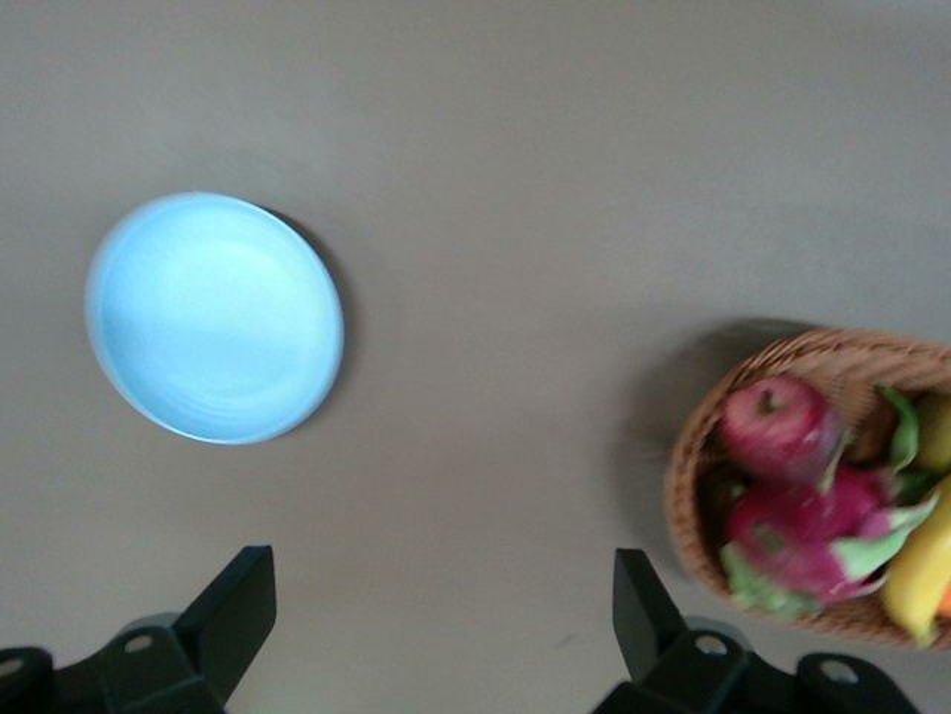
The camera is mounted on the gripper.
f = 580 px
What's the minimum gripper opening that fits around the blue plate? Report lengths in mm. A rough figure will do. 204 mm
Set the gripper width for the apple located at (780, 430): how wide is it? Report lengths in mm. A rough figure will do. 74 mm
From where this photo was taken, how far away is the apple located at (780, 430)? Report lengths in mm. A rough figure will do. 364 mm
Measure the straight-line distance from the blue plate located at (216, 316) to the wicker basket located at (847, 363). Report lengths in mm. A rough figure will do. 506 mm
